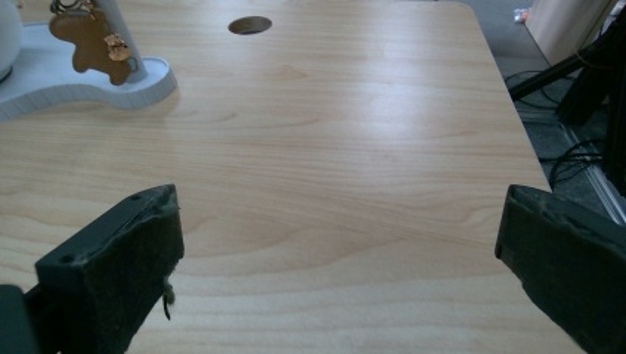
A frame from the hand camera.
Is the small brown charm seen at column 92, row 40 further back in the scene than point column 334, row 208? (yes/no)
yes

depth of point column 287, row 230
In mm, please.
179

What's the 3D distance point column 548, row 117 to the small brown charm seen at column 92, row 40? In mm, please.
1482

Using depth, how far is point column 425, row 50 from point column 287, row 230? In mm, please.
236

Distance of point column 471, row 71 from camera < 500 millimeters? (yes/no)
yes

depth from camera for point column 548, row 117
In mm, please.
1238

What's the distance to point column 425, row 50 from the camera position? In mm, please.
310

